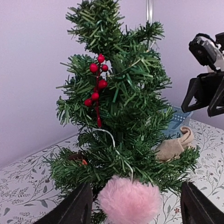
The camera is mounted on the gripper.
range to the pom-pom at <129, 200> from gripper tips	4.4 cm
